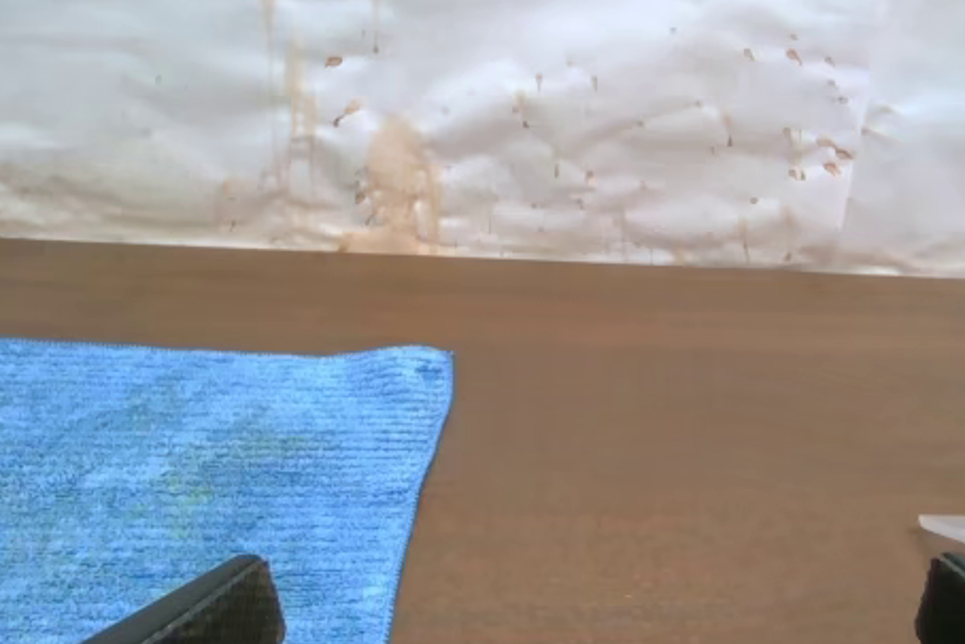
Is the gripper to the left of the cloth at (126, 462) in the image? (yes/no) No.
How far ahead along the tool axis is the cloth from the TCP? 0.207 m.
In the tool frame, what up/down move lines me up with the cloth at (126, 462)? 0.142 m down.
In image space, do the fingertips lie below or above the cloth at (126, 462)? Below.
